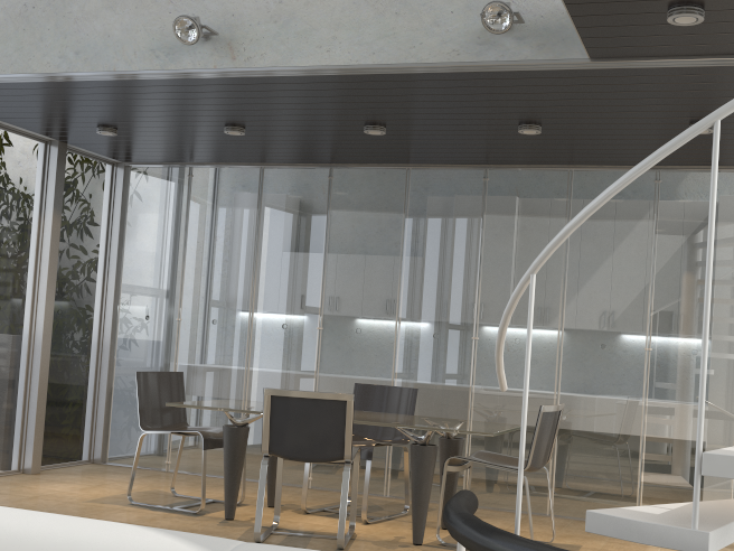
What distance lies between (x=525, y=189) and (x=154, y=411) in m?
3.27

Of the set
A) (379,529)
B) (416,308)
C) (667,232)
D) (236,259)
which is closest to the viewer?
(379,529)

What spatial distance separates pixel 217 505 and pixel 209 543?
190 inches

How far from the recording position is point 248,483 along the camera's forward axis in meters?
8.28

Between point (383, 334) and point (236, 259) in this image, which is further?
point (236, 259)

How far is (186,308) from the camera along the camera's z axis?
871 cm

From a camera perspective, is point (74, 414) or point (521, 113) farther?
point (74, 414)

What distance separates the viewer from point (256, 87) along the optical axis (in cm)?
598

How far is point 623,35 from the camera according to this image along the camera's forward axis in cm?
449

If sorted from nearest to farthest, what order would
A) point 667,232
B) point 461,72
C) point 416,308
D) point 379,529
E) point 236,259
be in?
point 461,72 < point 379,529 < point 667,232 < point 416,308 < point 236,259

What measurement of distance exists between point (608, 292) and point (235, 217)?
10.7 feet

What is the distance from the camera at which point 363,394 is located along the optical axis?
7.48 metres

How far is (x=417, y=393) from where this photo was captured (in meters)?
7.93

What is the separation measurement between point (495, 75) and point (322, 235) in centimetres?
326

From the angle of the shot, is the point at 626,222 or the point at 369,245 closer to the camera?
the point at 626,222

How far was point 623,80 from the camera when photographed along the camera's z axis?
5199 millimetres

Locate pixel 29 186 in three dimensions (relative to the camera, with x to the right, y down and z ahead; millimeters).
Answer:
(-2688, -707, 8082)

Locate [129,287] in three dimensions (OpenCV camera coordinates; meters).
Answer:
(-2.12, 0.11, 8.98)

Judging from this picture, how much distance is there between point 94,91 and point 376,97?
1822mm

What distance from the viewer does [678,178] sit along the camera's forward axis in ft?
24.1

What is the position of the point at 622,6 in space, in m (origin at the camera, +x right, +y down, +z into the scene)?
(1.07, -1.12, 4.13)

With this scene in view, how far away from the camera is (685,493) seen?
23.4ft

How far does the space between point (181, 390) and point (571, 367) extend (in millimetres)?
2948
